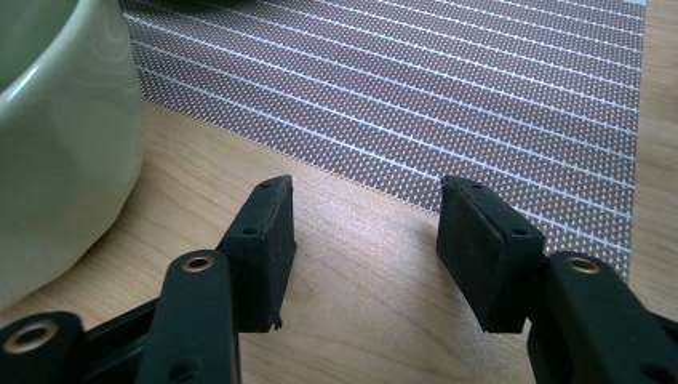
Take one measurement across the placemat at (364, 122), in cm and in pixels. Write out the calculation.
Real span ≈ 17.3 cm
Endpoints: (184, 112), (636, 139)
Apparent span = sqrt((636 - 184)^2 + (139 - 112)^2) = 453 px
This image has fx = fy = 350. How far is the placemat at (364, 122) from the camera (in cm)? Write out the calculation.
Depth = focal length * real span / apparent span = 350 * 17.3 / 453 = 13.4 cm
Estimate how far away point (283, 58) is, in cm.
15.3
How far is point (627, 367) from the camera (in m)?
0.044
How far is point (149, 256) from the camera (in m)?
0.109
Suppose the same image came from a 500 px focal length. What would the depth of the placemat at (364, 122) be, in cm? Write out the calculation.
Depth = focal length * real span / apparent span = 500 * 17.3 / 453 = 19.1 cm
